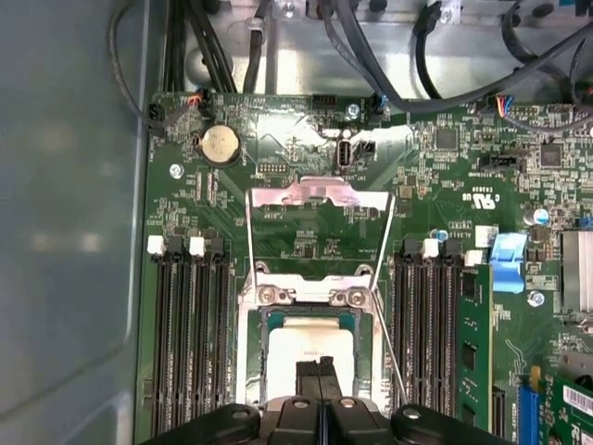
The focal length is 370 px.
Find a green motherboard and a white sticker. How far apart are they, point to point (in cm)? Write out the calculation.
Green motherboard: pixel (289, 203), depth ≈ 15.3 cm
White sticker: pixel (575, 399), depth ≈ 15.9 cm
Difference in the image plane ≈ 15.1 cm
Depth difference = 15.9 - 15.3 = 0.6 cm
Distance = √(difference in the image plane² + depth difference²) = √(15.1² + 0.6²) = 15.1 cm
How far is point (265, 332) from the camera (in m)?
0.19
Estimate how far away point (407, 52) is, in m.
0.22
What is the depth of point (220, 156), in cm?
19.2
